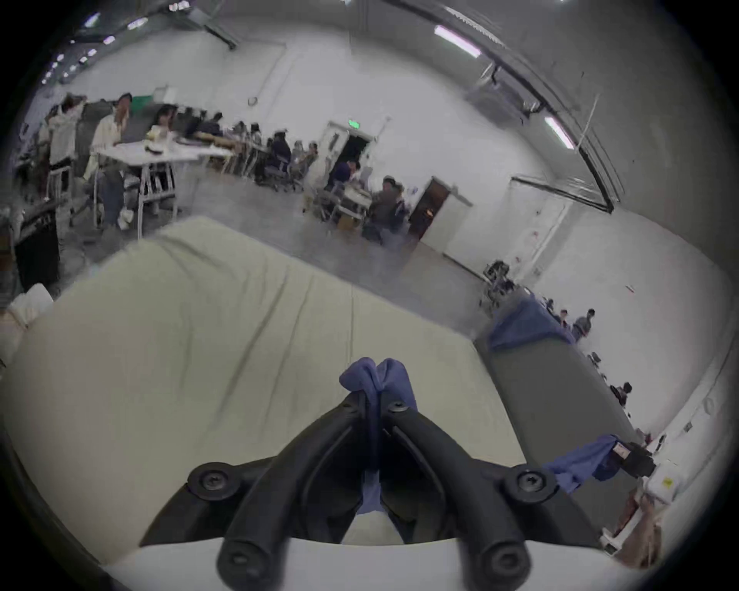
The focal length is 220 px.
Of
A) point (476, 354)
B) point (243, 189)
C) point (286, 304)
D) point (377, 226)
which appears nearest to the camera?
point (286, 304)

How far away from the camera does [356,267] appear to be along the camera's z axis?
9.389 feet

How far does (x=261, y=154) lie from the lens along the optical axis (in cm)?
353.4

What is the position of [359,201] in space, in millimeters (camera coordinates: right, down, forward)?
(-161, -1439, 3129)

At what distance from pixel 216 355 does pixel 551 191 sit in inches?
288.20

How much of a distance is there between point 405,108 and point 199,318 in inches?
289.00

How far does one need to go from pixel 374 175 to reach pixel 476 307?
476.4 cm

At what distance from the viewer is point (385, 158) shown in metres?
5.76

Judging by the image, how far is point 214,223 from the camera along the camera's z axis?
39.38 inches

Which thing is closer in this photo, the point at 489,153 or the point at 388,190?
the point at 388,190

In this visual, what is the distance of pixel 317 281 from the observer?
1.09 m

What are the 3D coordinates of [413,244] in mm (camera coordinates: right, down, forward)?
(1225, -1456, 6032)

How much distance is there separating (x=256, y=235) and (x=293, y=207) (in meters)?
1.67

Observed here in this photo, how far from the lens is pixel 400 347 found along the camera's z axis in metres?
1.00

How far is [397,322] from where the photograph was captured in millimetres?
1168

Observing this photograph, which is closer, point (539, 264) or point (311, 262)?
point (311, 262)

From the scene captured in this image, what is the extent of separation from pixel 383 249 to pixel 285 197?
2.24 meters

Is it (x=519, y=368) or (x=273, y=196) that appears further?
(x=273, y=196)

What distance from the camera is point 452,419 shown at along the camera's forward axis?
2.487 ft

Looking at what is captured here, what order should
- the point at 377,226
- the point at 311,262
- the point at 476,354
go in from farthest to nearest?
the point at 377,226 → the point at 311,262 → the point at 476,354

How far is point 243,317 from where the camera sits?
0.67 meters

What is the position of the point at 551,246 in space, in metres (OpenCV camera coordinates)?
(6.262, -1.718, 5.745)

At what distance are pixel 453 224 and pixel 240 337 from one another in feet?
24.53
